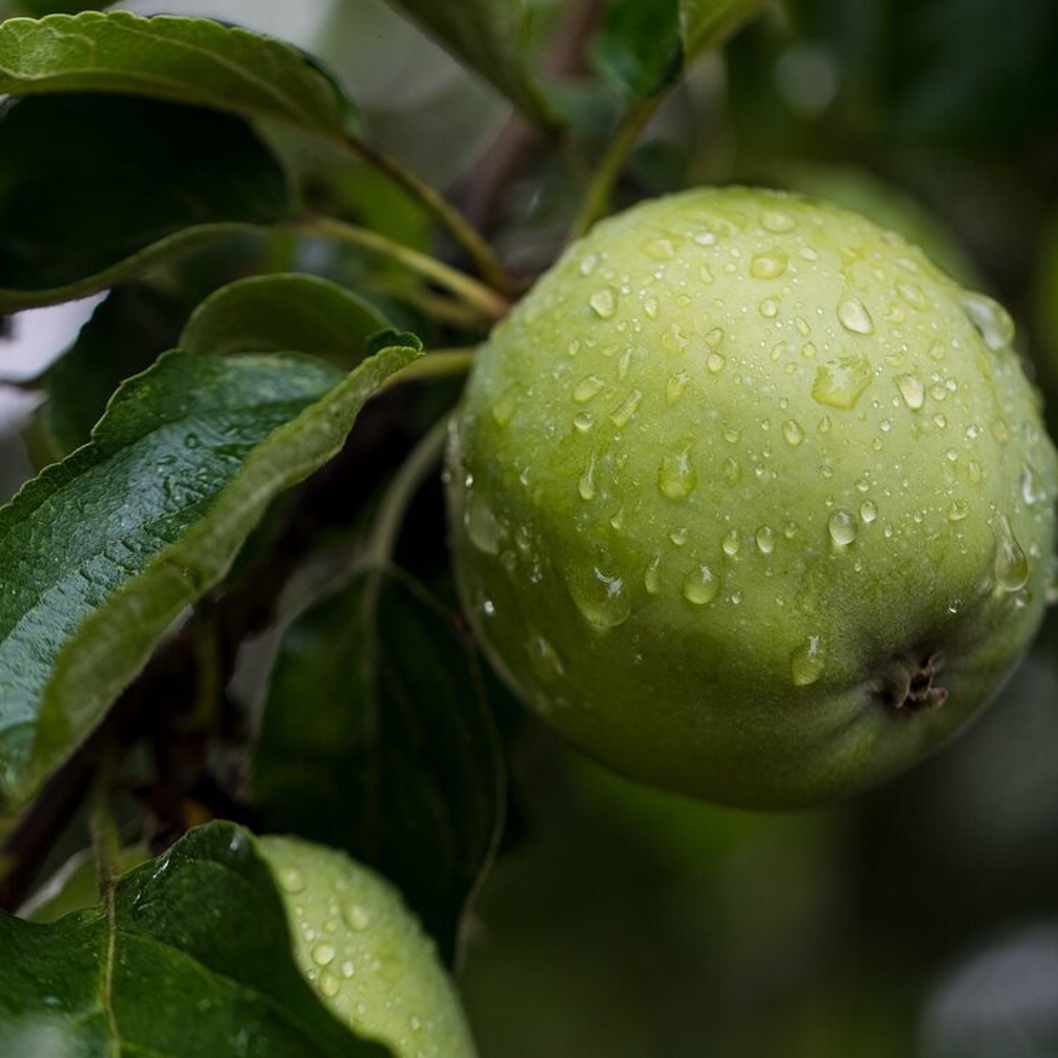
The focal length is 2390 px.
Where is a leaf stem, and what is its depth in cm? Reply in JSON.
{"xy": [412, 262], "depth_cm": 29.7}
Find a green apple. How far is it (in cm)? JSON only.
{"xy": [751, 501], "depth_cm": 25.0}
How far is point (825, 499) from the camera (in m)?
0.251
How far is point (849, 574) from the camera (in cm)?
25.3
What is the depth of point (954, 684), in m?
0.275
